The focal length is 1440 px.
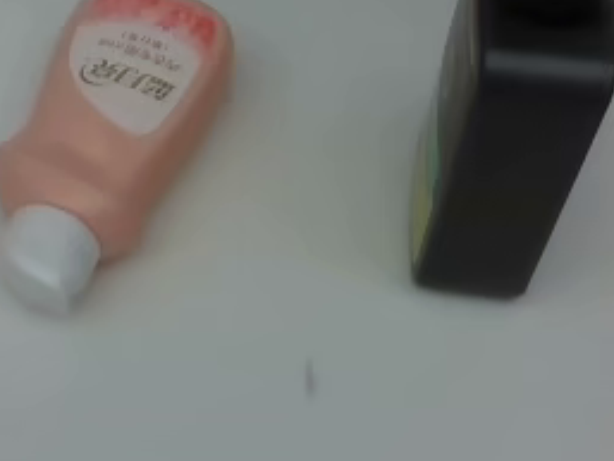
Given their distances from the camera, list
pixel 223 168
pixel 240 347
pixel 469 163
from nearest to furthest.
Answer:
pixel 469 163
pixel 240 347
pixel 223 168

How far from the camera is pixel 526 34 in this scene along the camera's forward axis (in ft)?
1.171

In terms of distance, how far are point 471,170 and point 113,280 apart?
11.4cm

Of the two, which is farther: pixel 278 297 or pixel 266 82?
pixel 266 82

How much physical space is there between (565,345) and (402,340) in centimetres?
4.8

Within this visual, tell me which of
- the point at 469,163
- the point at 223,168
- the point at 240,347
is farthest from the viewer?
the point at 223,168

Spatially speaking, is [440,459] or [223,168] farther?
[223,168]

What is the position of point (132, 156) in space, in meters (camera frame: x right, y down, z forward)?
(-0.051, -0.022, 0.422)

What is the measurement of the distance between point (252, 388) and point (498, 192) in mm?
89

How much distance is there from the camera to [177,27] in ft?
1.479

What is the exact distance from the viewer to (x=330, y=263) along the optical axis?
444 mm

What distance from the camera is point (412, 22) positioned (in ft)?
1.658

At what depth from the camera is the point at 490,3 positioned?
1.192ft

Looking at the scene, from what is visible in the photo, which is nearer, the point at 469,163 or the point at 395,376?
the point at 469,163

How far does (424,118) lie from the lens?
48.2 cm

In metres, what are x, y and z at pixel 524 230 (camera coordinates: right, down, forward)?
(0.059, 0.000, 0.406)

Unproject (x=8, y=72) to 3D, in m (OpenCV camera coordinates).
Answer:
(-0.098, -0.052, 0.471)

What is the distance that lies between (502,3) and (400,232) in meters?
0.110

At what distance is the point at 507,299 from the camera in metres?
0.442

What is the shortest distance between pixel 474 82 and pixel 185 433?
12.6 centimetres

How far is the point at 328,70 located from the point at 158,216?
84 millimetres

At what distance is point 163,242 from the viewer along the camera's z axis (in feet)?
1.444

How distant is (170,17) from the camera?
17.79 inches
